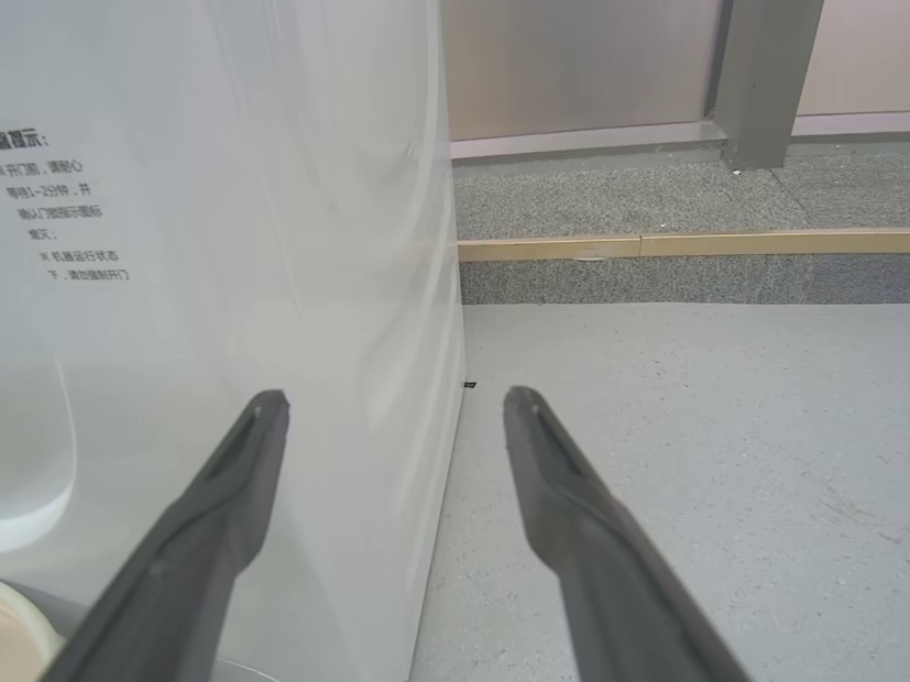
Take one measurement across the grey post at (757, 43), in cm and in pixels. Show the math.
Real size ≈ 12.8 cm
Endpoints: (726, 37), (810, 55)
Apparent size = √((810 − 726)² + (55 − 37)²) = 86 px
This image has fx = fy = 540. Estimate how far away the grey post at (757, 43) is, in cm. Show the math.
Distance = focal length × real size / apparent size = 540 × 12.8 / 86 = 80.4 cm
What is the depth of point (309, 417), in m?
0.241
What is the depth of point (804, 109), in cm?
92.6
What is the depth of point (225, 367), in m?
0.183
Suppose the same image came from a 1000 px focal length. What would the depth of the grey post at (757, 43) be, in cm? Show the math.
Distance = focal length × real size / apparent size = 1000 × 12.8 / 86 = 148.8 cm
